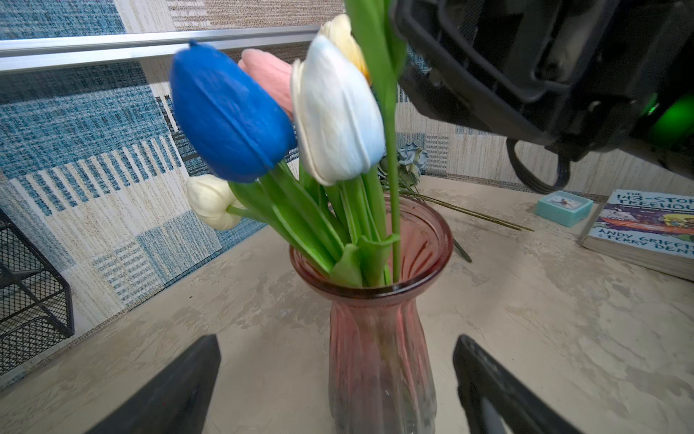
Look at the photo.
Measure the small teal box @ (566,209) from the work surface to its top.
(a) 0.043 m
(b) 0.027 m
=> (b) 0.027 m
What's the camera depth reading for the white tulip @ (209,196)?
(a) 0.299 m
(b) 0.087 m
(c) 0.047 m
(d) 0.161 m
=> (d) 0.161 m
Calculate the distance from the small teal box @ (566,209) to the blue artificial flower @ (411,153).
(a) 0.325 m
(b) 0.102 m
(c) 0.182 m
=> (a) 0.325 m
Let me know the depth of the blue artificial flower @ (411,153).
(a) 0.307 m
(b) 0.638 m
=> (b) 0.638 m
